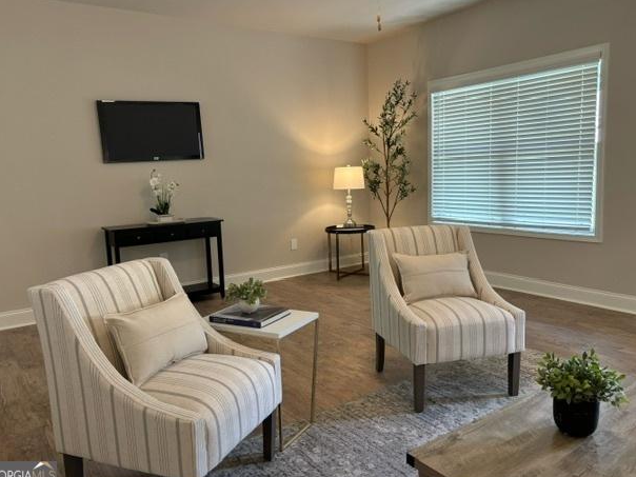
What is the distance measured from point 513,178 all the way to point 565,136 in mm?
621

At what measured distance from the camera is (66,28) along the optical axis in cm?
427

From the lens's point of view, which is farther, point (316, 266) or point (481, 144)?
point (316, 266)

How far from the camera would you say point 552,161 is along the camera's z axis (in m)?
4.39

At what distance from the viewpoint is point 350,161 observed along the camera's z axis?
20.3 feet

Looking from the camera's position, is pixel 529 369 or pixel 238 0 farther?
pixel 238 0

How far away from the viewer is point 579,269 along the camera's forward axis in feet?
14.1

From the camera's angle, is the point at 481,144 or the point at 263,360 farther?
the point at 481,144

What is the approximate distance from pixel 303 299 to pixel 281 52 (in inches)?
108

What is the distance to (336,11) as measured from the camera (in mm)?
4769

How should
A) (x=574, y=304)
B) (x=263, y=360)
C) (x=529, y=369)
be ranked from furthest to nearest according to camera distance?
1. (x=574, y=304)
2. (x=529, y=369)
3. (x=263, y=360)

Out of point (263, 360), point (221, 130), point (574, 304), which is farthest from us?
point (221, 130)

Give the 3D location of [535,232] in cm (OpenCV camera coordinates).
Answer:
(198, -6, 457)

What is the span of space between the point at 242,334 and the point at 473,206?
3578 millimetres

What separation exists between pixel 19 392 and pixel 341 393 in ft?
6.17

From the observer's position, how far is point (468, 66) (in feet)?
16.3

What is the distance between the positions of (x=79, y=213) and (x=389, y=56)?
12.4 ft

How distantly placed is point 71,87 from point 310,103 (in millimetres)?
2522

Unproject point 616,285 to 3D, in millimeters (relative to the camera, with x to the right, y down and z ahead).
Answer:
(2424, 385, 4078)

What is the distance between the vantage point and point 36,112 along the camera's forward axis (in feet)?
13.7

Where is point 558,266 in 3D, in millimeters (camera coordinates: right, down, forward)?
(2128, 251, 4440)

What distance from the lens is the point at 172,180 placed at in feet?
16.1

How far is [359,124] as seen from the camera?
6213 millimetres
